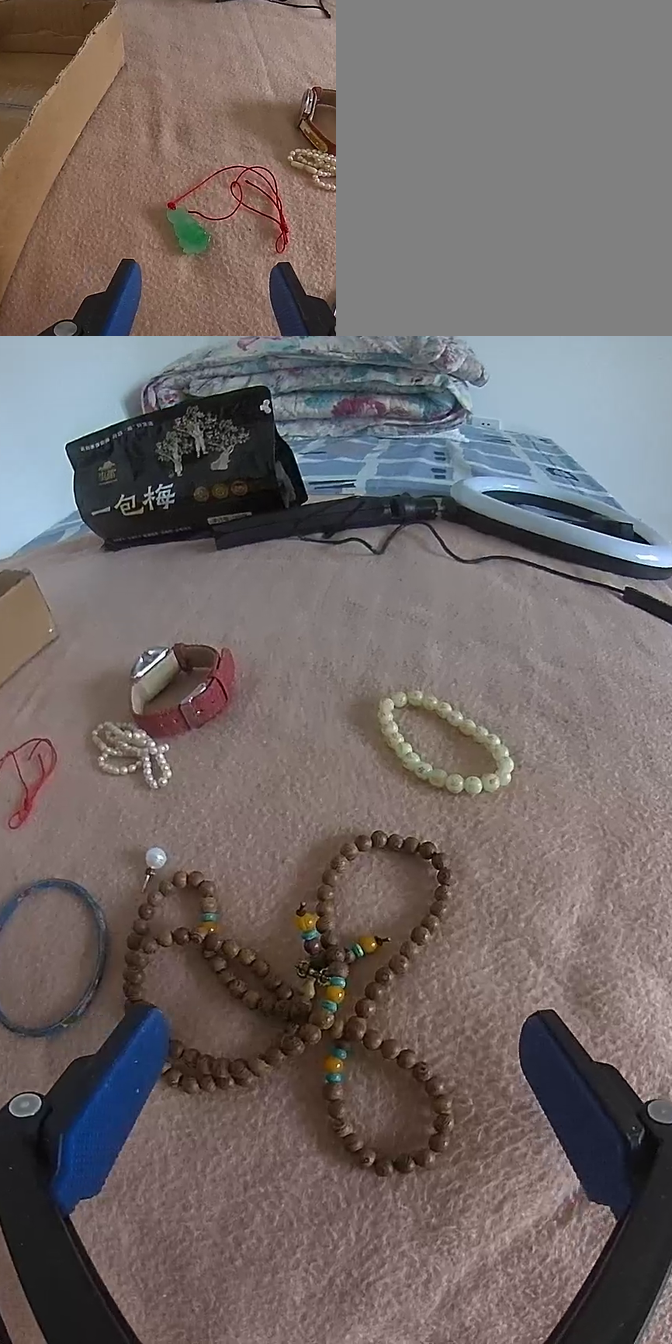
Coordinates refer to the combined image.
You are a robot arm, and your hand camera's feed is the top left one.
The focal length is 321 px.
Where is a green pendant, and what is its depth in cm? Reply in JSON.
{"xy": [188, 234], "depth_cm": 18.1}
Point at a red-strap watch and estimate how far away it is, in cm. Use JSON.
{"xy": [333, 119], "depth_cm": 24.1}
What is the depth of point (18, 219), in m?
0.153
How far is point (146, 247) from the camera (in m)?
0.176
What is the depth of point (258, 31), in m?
0.309
